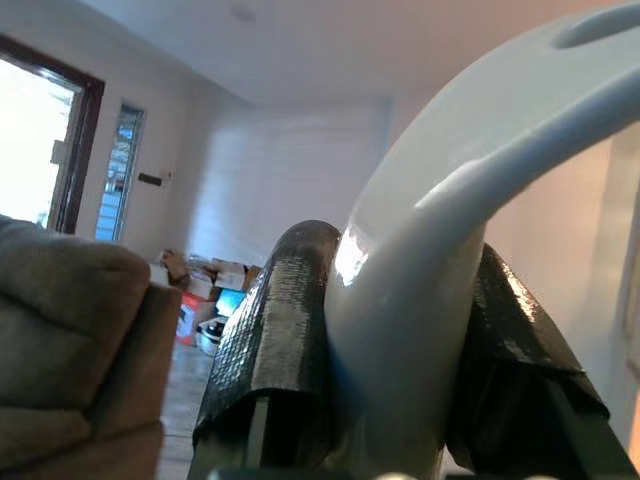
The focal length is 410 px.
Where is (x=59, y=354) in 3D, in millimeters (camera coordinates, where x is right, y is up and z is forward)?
(-573, -263, 893)

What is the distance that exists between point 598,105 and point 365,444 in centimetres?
5.8

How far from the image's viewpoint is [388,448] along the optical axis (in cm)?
6.2

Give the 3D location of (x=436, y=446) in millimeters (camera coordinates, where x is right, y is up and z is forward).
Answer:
(19, -34, 65)

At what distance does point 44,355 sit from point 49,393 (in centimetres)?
8.2

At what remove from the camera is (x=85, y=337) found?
90.9 cm

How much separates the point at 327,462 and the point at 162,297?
1.059 metres

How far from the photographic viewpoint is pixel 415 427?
2.42 inches

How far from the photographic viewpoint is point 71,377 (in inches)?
35.30

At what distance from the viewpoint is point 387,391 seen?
0.192 feet

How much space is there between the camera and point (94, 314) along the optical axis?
0.919 m

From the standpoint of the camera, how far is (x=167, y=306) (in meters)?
1.040

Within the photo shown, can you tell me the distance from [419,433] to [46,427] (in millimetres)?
1059

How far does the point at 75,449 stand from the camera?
0.892m

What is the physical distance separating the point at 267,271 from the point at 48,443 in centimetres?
105.3

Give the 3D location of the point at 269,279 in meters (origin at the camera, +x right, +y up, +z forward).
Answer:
(-0.008, -0.007, 0.067)

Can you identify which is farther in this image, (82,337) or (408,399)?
(82,337)

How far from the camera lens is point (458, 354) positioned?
60 millimetres

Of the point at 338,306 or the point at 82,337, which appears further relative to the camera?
the point at 82,337
